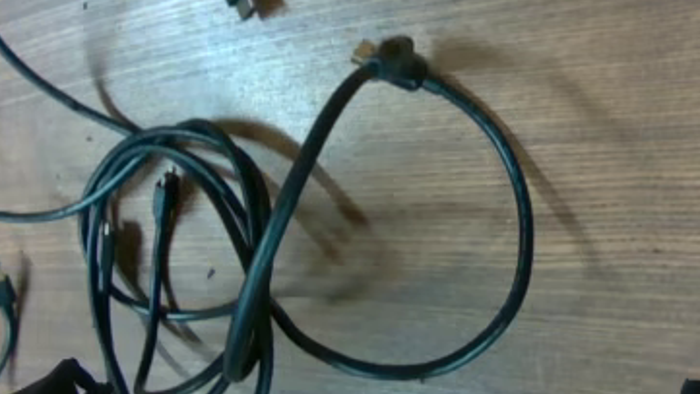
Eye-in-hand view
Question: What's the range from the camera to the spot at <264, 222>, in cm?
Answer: Approximately 30.8 centimeters.

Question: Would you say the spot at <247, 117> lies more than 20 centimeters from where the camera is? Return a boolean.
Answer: True

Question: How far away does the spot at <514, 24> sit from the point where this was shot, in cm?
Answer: About 24.8 centimeters.

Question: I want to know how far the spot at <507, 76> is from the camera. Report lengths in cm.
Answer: I'd say 25.3 centimeters.

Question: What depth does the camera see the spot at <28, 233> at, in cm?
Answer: Maybe 40.5 centimeters.

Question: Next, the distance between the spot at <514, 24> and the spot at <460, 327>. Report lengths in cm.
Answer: Around 13.3 centimeters.

